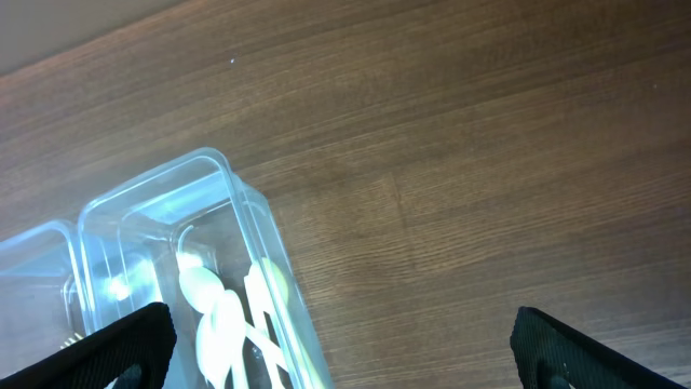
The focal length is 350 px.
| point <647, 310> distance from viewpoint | 27.7 cm |
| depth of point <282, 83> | 37.7 cm |
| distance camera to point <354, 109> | 35.7 cm |
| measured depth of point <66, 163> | 40.5 cm |
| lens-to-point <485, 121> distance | 33.1 cm |
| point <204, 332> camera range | 32.9 cm |
